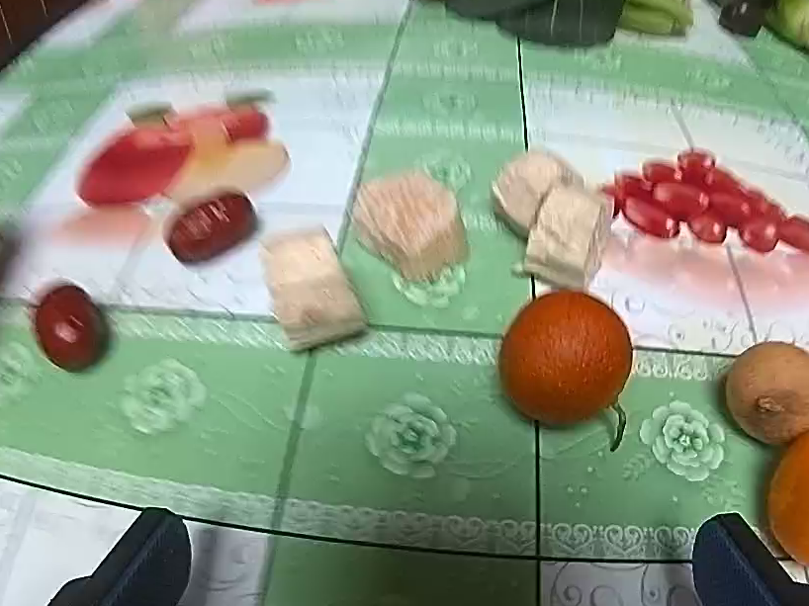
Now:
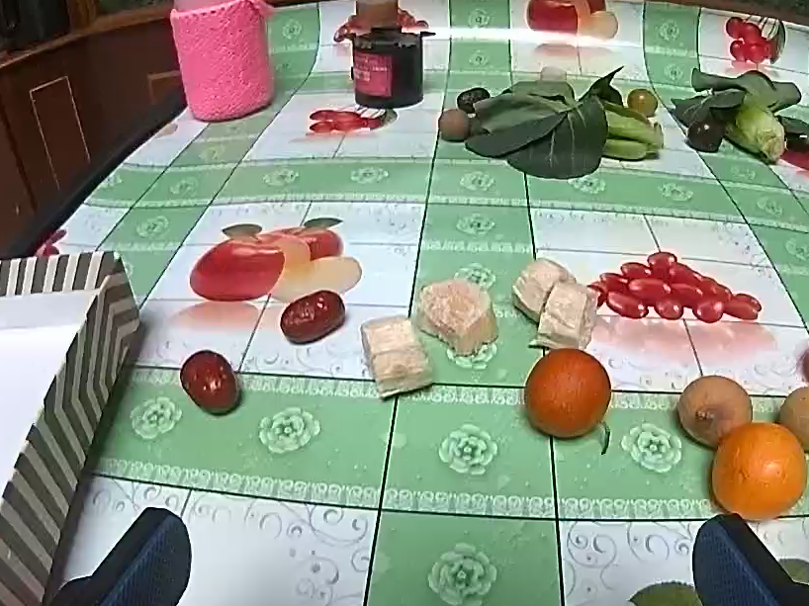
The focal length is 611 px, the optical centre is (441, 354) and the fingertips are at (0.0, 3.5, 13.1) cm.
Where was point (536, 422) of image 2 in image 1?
[516, 399]
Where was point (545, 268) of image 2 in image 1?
[539, 162]
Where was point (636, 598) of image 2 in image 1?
out of view
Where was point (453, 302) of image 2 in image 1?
[403, 207]
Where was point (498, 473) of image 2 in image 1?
[455, 476]
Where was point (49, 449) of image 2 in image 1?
out of view
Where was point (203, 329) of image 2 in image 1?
[81, 247]
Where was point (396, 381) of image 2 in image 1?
[306, 328]
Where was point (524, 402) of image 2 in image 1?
[500, 364]
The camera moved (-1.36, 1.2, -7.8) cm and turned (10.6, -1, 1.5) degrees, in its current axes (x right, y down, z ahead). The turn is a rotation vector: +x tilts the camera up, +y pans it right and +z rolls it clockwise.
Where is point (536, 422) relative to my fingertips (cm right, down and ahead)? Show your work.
Match in image 1: (516, 399)
Lens distortion: small
Without the rotation = (516, 399) rotated by (-10.6, 1, -1.5) degrees = (532, 514)
Shift in y = 514 - 422 = 92 px
Pixels from centre = 514 - 354 = 160 px
Depth = (focal length × move down - pixels from centre × move ahead) / shift = (611 × 1.2 - 160 × (-7.8)) / 92 = (733.2 - (-1248)) / 92 = 1981.2 / 92 = 21.5 cm
Right of the camera = (x - centre x) × depth / focal length = (536 - 441) × 21.5 / 611 = 3.3 cm
Down from the camera = (y - centre y) × depth / focal length = (422 - 354) × 21.5 / 611 = 2.4 cm
Offset = (right, down, depth) - fingertips = (3.3, 2.4, 21.5) - (0.0, 3.5, 13.1) = (3.3, -1.1, 8.4) cm
Between the fingers? no
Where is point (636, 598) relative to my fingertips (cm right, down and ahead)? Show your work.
Match in image 1: out of view, so can't triangulate
Depth ≈ 16.9 cm
Right of the camera ≈ 5.9 cm
Down from the camera ≈ 7.4 cm
Offset = (right, down, depth) - fingertips = (5.9, 7.4, 16.9) - (0.0, 3.5, 13.1) = (5.9, 3.9, 3.8) cm
Between the fingers? no
